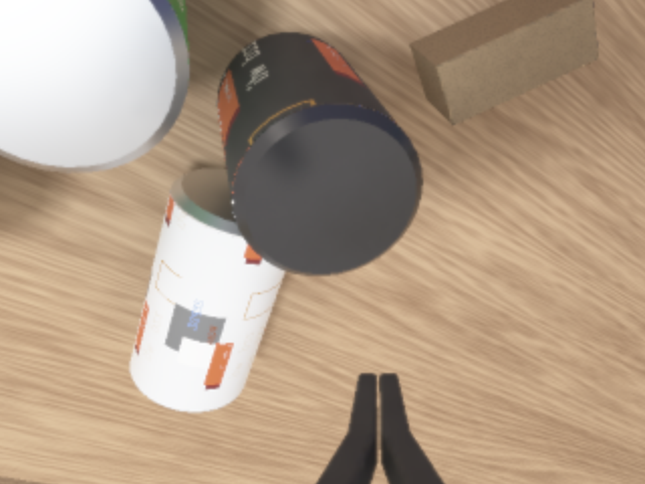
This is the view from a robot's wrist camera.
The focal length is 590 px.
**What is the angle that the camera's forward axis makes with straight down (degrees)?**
34

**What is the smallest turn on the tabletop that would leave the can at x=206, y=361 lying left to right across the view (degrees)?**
71

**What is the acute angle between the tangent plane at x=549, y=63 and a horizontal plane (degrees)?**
0

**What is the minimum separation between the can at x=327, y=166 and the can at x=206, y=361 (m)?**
0.006

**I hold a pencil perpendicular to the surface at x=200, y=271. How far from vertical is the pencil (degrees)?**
27

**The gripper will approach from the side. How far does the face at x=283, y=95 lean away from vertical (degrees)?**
0

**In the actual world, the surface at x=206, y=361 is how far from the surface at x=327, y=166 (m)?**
0.145

